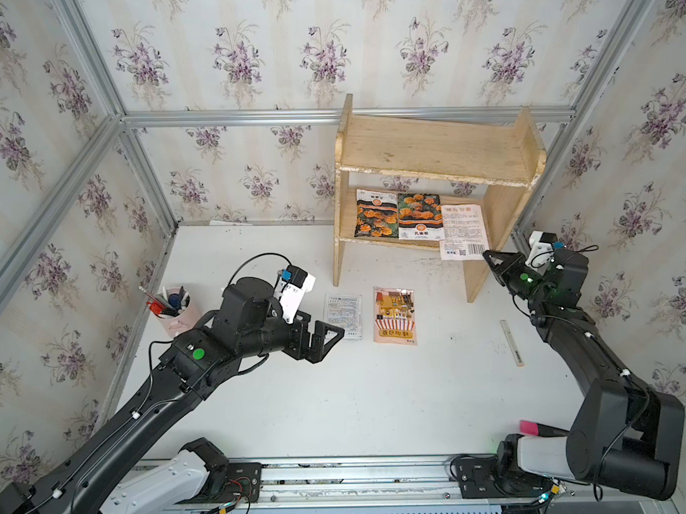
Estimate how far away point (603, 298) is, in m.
0.928
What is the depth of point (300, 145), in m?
1.061
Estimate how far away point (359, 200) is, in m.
0.980
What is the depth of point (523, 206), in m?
0.751
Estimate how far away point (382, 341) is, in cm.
95.6
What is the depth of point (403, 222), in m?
0.939
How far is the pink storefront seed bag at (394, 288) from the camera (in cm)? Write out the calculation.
Edge pixels: (373, 286), (415, 289)
True size ≈ 11.9 cm
Size in the image = sqrt((415 - 373)^2 + (289 - 286)^2) = 42 px
Focal length ≈ 360 px
Distance from the camera = focal length * true size / size in the image = 360 * 11.9 / 42 = 102.0 cm
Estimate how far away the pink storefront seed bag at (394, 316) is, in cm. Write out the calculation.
Edge pixels: (372, 316), (415, 316)
True size ≈ 11.8 cm
Size in the image = 415 - 372 = 43 px
Distance from the camera = focal length * true size / size in the image = 360 * 11.8 / 43 = 98.8 cm
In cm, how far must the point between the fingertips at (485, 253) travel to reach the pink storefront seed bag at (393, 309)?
29.0
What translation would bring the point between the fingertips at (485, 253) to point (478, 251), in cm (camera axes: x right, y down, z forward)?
-1.2, -0.5, 1.1
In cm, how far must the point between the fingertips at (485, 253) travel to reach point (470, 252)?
3.2
